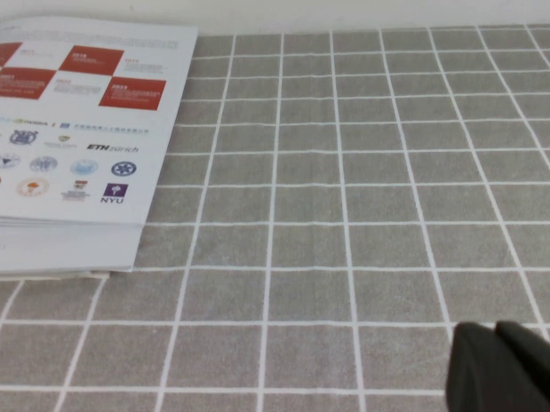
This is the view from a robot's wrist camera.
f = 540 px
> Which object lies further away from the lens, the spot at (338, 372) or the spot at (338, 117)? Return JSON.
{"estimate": "spot at (338, 117)"}
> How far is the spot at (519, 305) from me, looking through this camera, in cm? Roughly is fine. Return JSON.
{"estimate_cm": 30}
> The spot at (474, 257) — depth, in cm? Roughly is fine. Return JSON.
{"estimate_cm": 32}
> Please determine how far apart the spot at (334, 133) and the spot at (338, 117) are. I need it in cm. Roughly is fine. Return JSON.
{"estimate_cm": 2}
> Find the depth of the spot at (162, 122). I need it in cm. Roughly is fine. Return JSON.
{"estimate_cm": 42}
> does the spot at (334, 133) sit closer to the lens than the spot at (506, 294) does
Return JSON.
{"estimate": false}
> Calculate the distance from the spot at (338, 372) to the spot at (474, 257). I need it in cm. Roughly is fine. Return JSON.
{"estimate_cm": 12}
